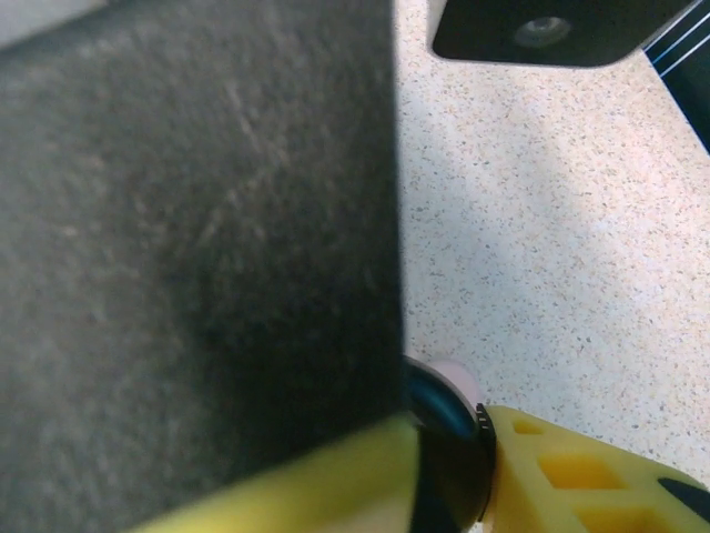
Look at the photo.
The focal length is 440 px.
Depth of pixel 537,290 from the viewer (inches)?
13.8 inches
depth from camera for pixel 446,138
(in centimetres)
38.0 centimetres
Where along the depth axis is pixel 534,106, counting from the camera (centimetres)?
41.9 centimetres
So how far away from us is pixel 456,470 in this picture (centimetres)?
7.2 centimetres
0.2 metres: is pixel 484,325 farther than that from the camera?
yes
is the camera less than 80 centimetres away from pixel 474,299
yes
